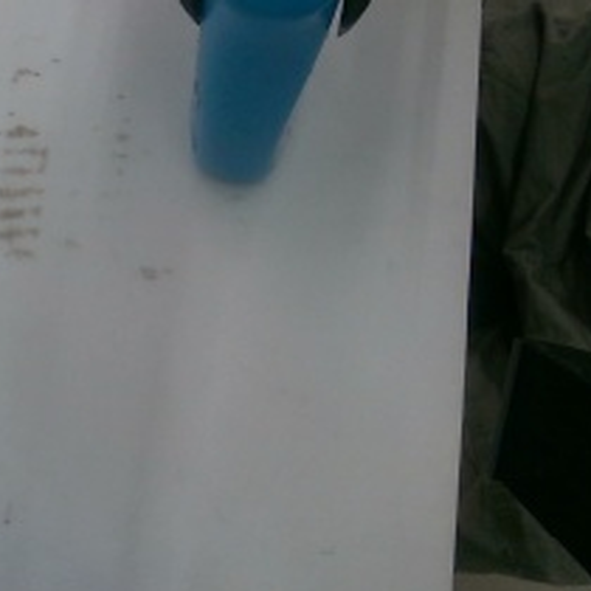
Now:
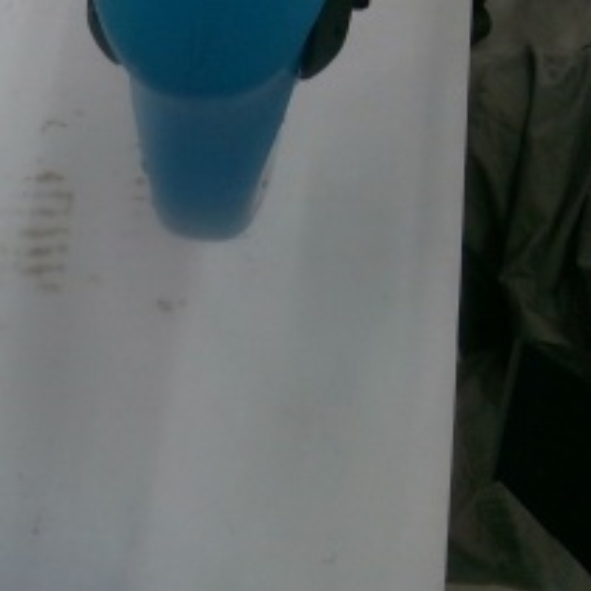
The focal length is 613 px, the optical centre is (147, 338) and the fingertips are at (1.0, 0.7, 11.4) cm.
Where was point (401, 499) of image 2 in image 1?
[406, 485]
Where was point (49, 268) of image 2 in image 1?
[21, 232]
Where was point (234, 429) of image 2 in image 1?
[227, 410]
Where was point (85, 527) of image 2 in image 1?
[63, 517]
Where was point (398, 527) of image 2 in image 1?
[403, 516]
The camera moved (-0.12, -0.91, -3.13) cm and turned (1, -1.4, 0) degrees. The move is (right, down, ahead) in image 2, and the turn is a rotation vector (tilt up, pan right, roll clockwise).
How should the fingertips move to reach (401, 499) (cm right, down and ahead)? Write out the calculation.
Match in image 1: (406, 485)
Lens distortion: small
Corrected for the turn = (406, 485) rotated by (-1, 1.4, 0) degrees = (425, 498)
Disparity in x = 425 - 401 = 24 px
Pixels from centre = 425 - 147 = 278 px
Depth = (focal length * move right - pixels from centre * move ahead) / disparity = (613 * (-0.12) - 278 * (-3.13)) / 24 = (-73.56 - (-870.14)) / 24 = 796.58 / 24 = 33.2 cm
Right of the camera = (x - centre x) * depth / focal length = (401 - 147) * 33.2 / 613 = 13.8 cm
Down from the camera = (y - centre y) * depth / focal length = (499 - 338) * 33.2 / 613 = 8.7 cm
Offset = (right, down, depth) - fingertips = (13.8, 8.7, 33.2) - (1.0, 0.7, 11.4) = (12.8, 8.0, 21.8) cm
Would closing now pinch that exact spot? no
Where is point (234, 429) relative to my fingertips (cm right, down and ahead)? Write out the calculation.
Match in image 1: (227, 410)
Lens distortion: small, but the parallax is too slight for a reliable depth
Depth by eye ~ 33.9 cm
Right of the camera = (x - centre x) * depth / focal length = (234 - 147) * 33.9 / 613 = 4.8 cm
Down from the camera = (y - centre y) * depth / focal length = (429 - 338) * 33.9 / 613 = 5.0 cm
Offset = (right, down, depth) - fingertips = (4.8, 5.0, 33.9) - (1.0, 0.7, 11.4) = (3.8, 4.3, 22.5) cm
Would closing now pinch that exact spot? no
